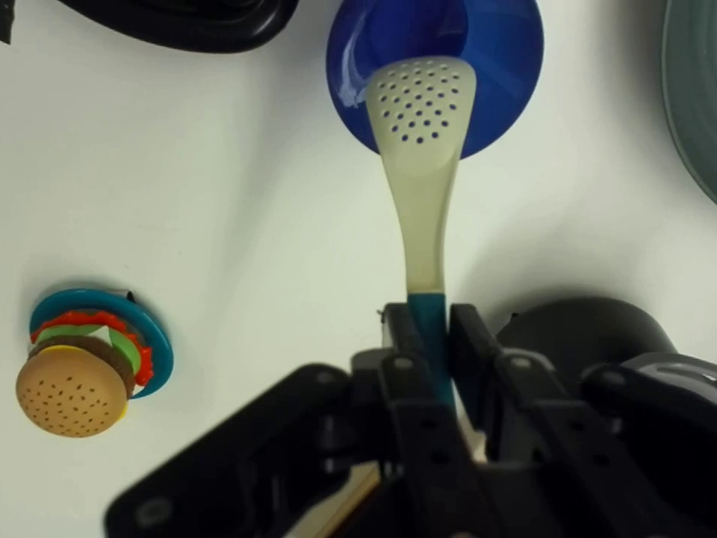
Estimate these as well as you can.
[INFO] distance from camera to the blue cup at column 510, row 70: 215 mm
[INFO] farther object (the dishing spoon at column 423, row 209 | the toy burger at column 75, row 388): the toy burger
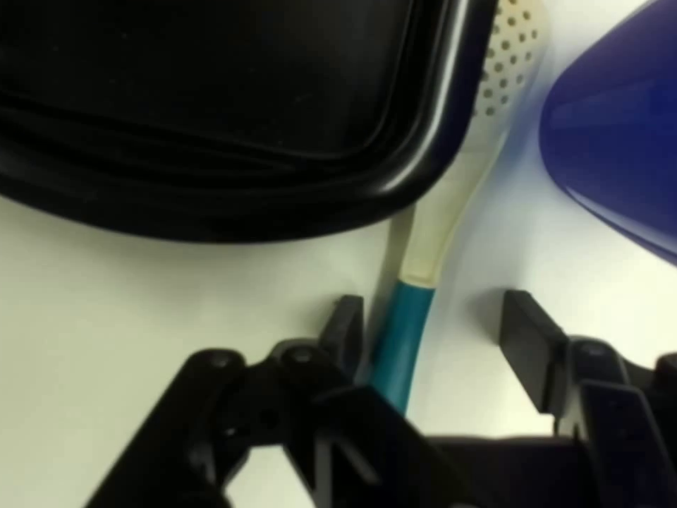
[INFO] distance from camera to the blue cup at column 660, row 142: 102 mm
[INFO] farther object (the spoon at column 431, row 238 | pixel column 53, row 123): the spoon at column 431, row 238
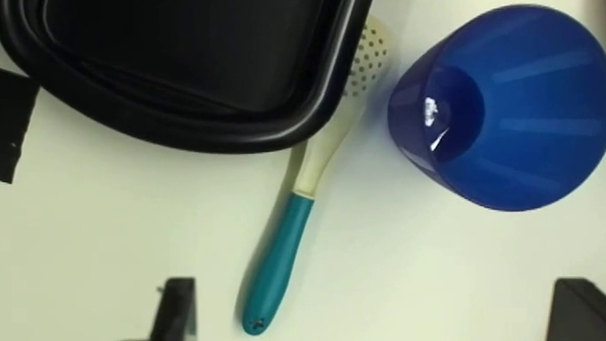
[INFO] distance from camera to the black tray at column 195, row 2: 309 mm
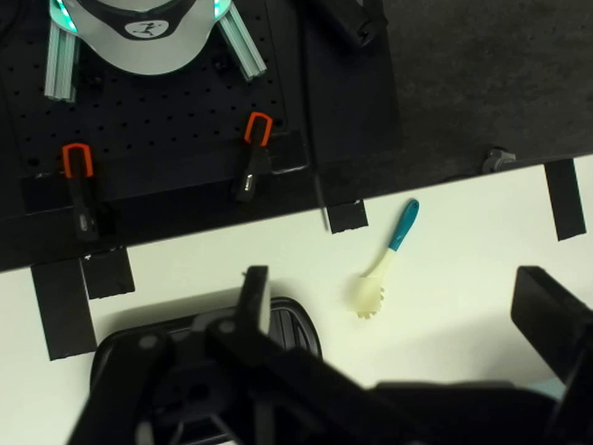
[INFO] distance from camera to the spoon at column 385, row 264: 581 mm
